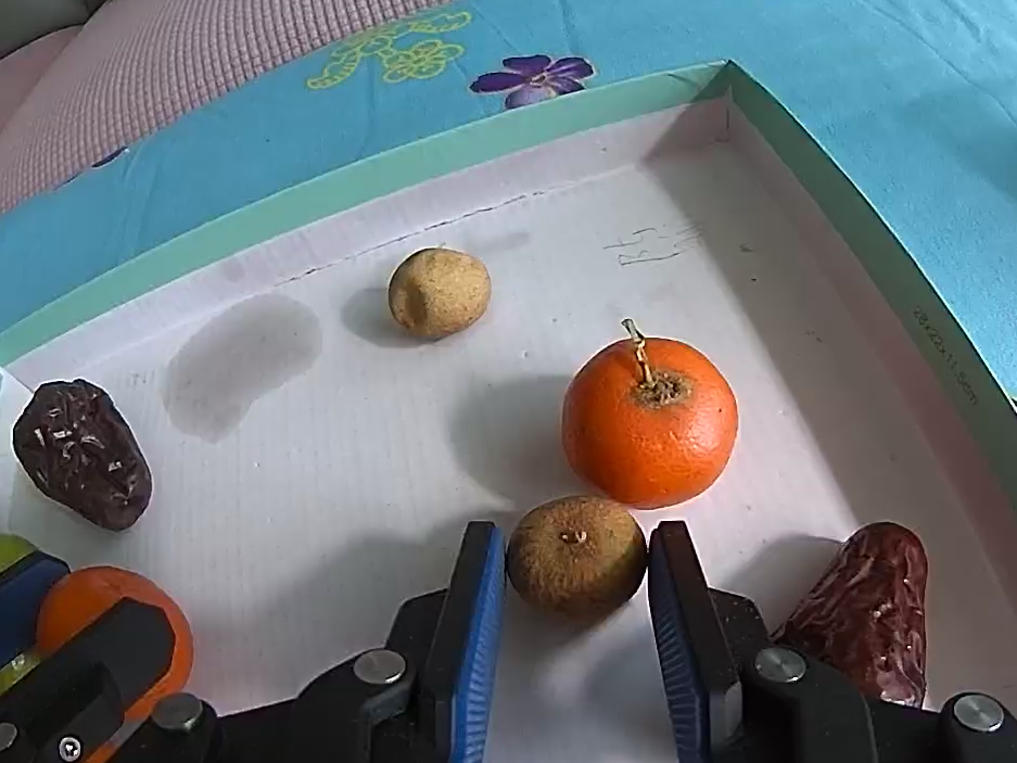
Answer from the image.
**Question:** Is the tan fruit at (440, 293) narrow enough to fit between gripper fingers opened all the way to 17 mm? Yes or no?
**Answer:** no

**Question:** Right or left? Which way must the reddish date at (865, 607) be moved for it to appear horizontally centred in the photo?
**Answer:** left

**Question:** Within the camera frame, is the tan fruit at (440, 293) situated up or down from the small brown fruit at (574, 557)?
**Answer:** up

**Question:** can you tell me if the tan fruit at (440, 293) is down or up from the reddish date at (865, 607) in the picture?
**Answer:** up

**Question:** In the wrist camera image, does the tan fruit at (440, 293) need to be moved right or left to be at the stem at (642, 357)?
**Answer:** right

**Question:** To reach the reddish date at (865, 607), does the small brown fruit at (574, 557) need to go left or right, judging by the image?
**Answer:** right

